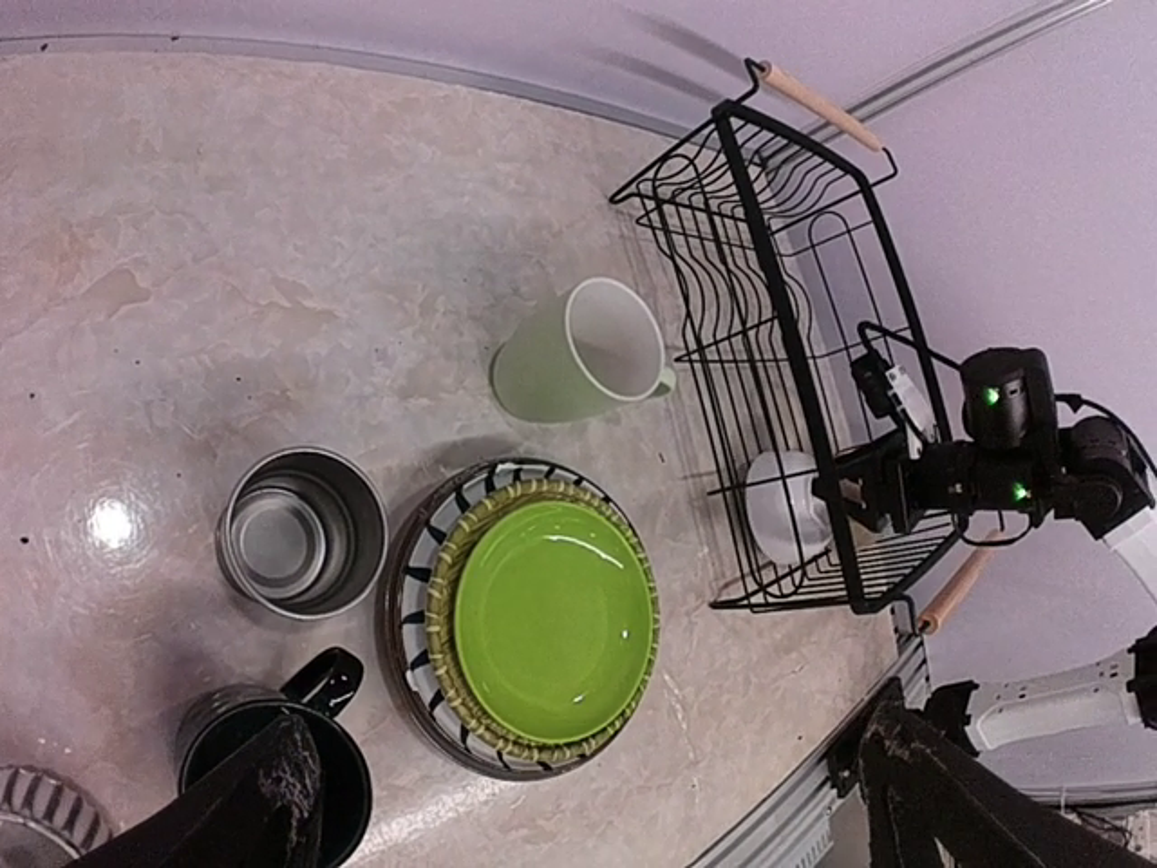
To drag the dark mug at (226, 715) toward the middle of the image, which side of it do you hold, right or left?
right

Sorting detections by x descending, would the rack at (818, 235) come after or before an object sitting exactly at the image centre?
before

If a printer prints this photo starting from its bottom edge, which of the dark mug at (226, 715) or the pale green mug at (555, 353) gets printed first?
the dark mug

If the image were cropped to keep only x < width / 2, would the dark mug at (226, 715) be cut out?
no

